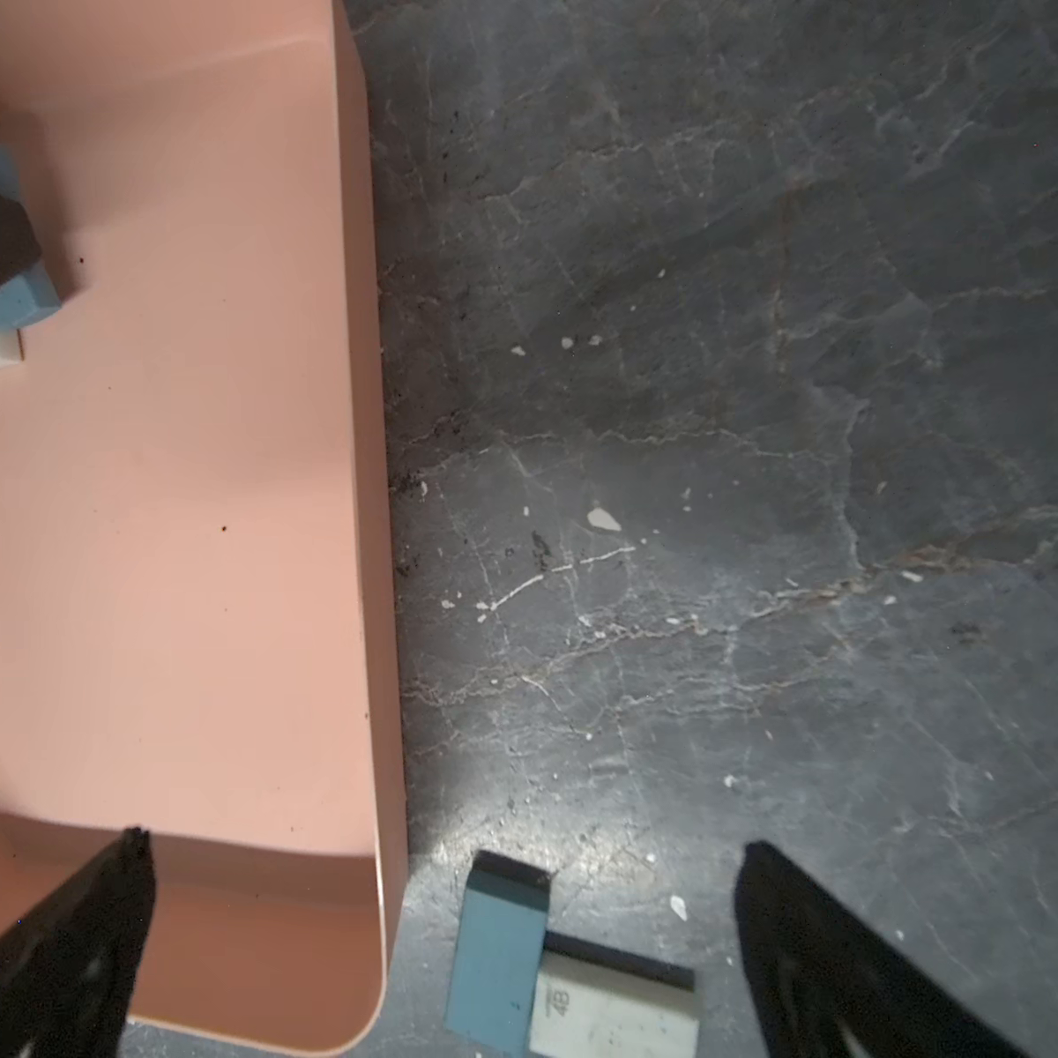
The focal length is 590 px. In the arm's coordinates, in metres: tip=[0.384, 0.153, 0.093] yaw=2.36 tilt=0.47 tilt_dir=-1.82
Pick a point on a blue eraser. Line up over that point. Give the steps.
Blue eraser: pixel (508, 894)
Going straight down, the gripper lands at: (527, 695)
Error right in the picture ≈ -0.004 m
Error up in the picture ≈ -0.055 m
Picture right, in the arm's axes = (cos(yaw), sin(yaw)) = (cos(2.36), sin(2.36)) = (-0.710, 0.704)
Picture up, in the arm's axes = (-sin(yaw), cos(yaw)) = (-0.704, -0.710)
Move = error right · picture right + error up · picture up = -0.004 · (-0.710, 0.704) + (-0.055) · (-0.704, -0.710) = (0.042, 0.036) m
New position = tip + move = (0.384, 0.153) + (0.042, 0.036) = (0.426, 0.189) m
Length of the move = √(0.042² + 0.036²) = 0.055 m
Already lined up (within 0.02 m)? 0.055 ≥ 0.02, so no
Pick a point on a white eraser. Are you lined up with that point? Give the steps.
White eraser: pixel (607, 1011)
Going straight down, the gripper lands at: (527, 695)
Error right in the picture ≈ 0.025 m
Error up in the picture ≈ -0.082 m
Picture right, in the arm's axes = (cos(yaw), sin(yaw)) = (cos(2.36), sin(2.36)) = (-0.710, 0.704)
Picture up, in the arm's axes = (-sin(yaw), cos(yaw)) = (-0.704, -0.710)
Move = error right · picture right + error up · picture up = 0.025 · (-0.710, 0.704) + (-0.082) · (-0.704, -0.710) = (0.040, 0.076) m
New position = tip + move = (0.384, 0.153) + (0.040, 0.076) = (0.424, 0.229) m
Length of the move = √(0.040² + 0.076²) = 0.086 m
Lined up (within 0.02 m)? 0.086 ≥ 0.02, so no
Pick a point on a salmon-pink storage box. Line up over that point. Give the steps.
Salmon-pink storage box: pixel (96, 531)
Going straight down, the gripper lands at: (527, 695)
Error right in the picture ≈ -0.150 m
Error up in the picture ≈ 0.042 m
Picture right, in the arm's axes = (cos(yaw), sin(yaw)) = (cos(2.36), sin(2.36)) = (-0.710, 0.704)
Picture up, in the arm's axes = (-sin(yaw), cos(yaw)) = (-0.704, -0.710)
Move = error right · picture right + error up · picture up = -0.150 · (-0.710, 0.704) + 0.042 · (-0.704, -0.710) = (0.077, -0.135) m
New position = tip + move = (0.384, 0.153) + (0.077, -0.135) = (0.461, 0.018) m
Length of the move = √(0.077² + (-0.135)²) = 0.155 m
Already lined up (within 0.02 m)? 0.155 ≥ 0.02, so no
